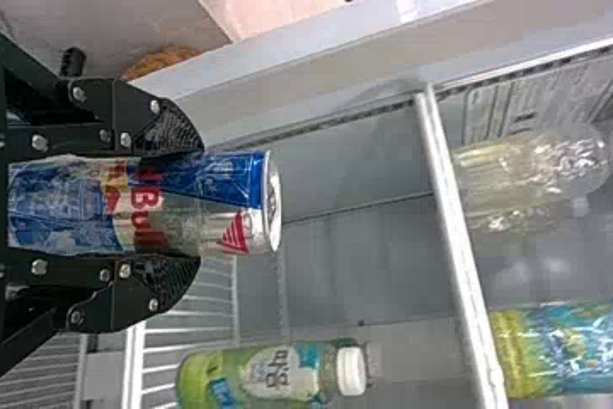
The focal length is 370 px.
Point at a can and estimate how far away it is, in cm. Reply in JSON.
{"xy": [189, 203], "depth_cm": 15.3}
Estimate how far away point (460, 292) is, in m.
0.244
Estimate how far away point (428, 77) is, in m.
0.315
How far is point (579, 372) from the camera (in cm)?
25.0
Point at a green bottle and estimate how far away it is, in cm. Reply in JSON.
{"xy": [297, 372], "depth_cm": 32.2}
